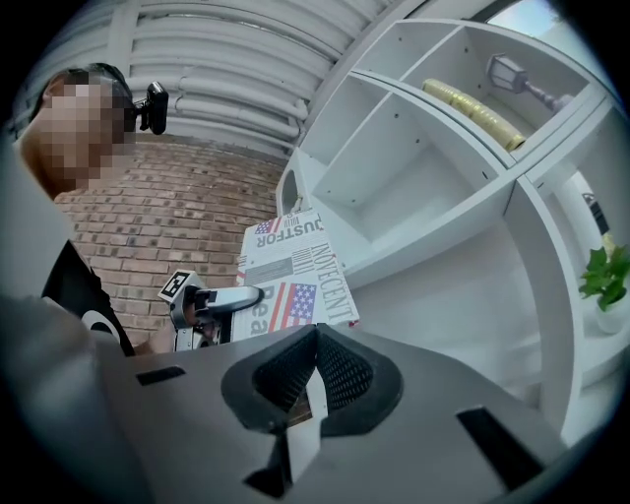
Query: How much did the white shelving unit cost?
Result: Can't tell from the photo
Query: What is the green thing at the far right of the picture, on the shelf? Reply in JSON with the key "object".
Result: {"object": "leafy plant"}
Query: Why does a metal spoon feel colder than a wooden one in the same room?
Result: Metal conducts heat away from your hand faster than wood does.
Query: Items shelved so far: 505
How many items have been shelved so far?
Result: 505 items
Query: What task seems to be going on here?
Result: Handling a newspaper-print item by the shelves
Query: Give me the depth of the spot at <262, 209>. (Unit: centimeters) Number only.
Result: 86.9
Query: Need depth of the point seen at <295, 265> from the camera. (Unit: centimeters) Number only.
Result: 22.4
